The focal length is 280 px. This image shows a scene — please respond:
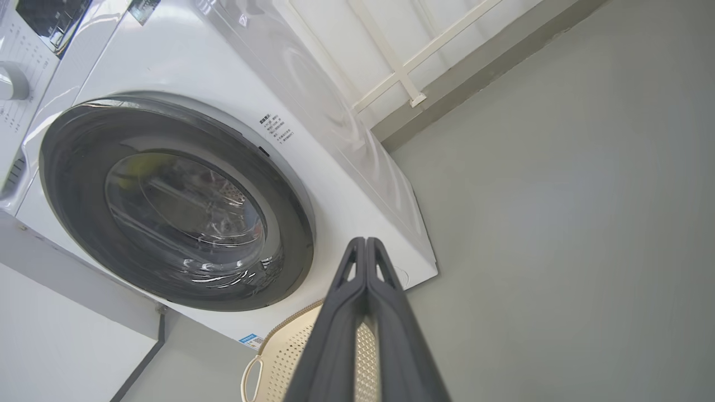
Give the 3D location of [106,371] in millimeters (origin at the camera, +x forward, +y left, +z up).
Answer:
(1332, 1288, -885)

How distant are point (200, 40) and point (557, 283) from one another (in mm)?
623

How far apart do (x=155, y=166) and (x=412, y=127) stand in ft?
2.830

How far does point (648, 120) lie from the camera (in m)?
0.506

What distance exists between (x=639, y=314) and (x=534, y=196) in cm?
28.2

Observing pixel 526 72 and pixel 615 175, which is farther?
pixel 526 72

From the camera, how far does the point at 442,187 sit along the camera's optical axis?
0.797m

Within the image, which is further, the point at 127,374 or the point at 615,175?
the point at 127,374

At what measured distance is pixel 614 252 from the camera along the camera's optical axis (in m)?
0.404

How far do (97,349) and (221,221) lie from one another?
142.0cm

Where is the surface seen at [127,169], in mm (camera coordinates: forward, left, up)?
(465, 398, 52)

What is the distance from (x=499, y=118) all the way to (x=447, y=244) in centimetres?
47.2

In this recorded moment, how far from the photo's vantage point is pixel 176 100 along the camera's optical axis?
0.376m

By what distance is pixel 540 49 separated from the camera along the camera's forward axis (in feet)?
3.167

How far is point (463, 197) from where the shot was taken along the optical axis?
0.719 meters

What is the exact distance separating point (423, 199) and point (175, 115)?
25.55 inches

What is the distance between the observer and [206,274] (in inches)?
22.74

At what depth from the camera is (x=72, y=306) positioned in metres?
1.223

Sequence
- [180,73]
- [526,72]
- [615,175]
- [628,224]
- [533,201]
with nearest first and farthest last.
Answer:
[180,73] < [628,224] < [615,175] < [533,201] < [526,72]

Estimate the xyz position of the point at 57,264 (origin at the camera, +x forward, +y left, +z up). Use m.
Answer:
(1.282, 1.483, -0.321)

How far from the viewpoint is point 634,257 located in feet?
1.258

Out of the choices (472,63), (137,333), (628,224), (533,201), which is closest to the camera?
(628,224)

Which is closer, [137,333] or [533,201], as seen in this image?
[533,201]
